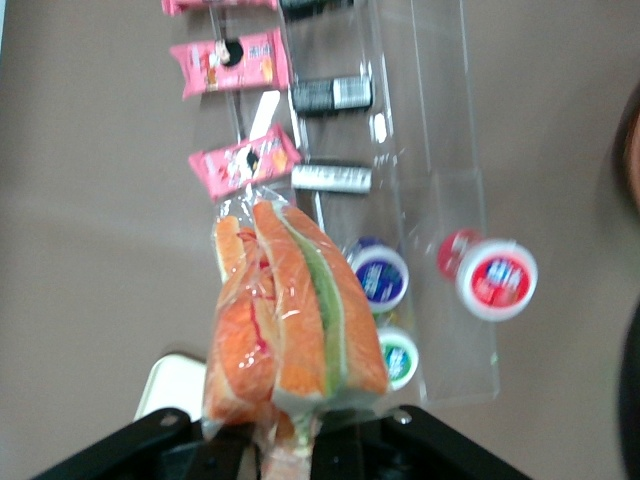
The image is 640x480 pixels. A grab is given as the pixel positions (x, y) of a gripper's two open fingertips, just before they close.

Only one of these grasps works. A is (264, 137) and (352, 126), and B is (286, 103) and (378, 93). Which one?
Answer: B

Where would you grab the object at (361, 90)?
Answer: [[330, 74], [335, 128]]

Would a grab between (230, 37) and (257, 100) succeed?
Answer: Yes

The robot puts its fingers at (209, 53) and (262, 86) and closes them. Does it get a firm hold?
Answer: No

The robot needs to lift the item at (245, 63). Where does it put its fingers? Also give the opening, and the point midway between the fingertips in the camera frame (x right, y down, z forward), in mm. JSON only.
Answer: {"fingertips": [[230, 37], [242, 101]], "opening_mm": 70, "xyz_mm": [-100, -195, 436]}

